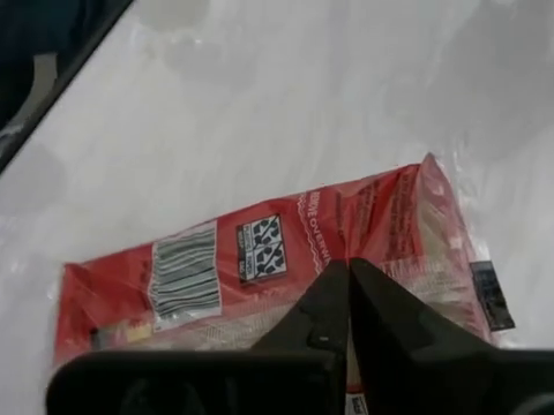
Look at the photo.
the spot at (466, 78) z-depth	18cm
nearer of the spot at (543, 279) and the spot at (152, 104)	the spot at (543, 279)
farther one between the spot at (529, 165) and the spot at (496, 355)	the spot at (529, 165)
